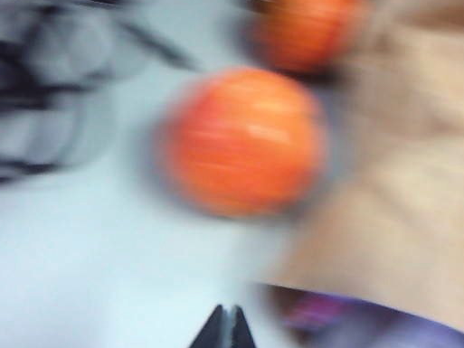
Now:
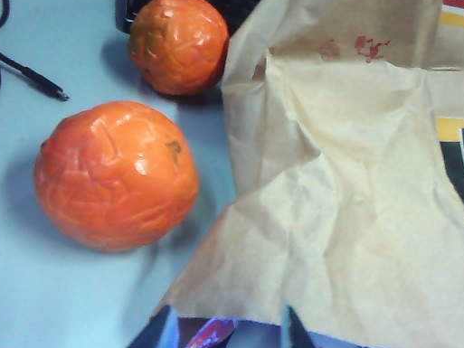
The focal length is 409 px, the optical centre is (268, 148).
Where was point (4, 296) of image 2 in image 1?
[137, 247]
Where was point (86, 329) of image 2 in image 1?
[208, 288]
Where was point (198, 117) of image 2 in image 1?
[311, 93]
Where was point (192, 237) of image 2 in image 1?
[305, 212]
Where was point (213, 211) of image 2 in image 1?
[325, 188]
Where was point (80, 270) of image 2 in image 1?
[202, 231]
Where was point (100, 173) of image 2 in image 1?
[235, 137]
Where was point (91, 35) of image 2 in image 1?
[212, 8]
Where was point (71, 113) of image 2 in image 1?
[194, 81]
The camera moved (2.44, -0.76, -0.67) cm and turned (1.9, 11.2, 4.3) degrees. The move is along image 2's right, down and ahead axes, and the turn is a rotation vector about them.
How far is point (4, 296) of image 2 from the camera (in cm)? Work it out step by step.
Same point in image 1: (137, 247)
Lens distortion: small
Without the rotation = (137, 247) rotated by (-1.9, -11.2, -4.3) degrees = (49, 285)
Shift in x = 49 − 4 = 45 px
Pixels from centre = 49 − 268 = -219 px
Depth = (focal length × move right − pixels from centre × move ahead) ÷ shift = (409 × 2.44 − (-219) × (-0.67)) ÷ 45 = (997.96 − 146.73) ÷ 45 = 851.23 ÷ 45 = 18.9 cm
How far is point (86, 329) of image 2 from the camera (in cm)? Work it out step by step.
Same point in image 1: (208, 288)
Lens distortion: small
Without the rotation = (208, 288) rotated by (-1.9, -11.2, -4.3) degrees = (134, 318)
Shift in x = 134 − 86 = 48 px
Pixels from centre = 134 − 268 = -134 px
Depth = (focal length × move right − pixels from centre × move ahead) ÷ shift = (409 × 2.44 − (-134) × (-0.67)) ÷ 48 = (997.96 − 89.78) ÷ 48 = 908.18 ÷ 48 = 18.9 cm
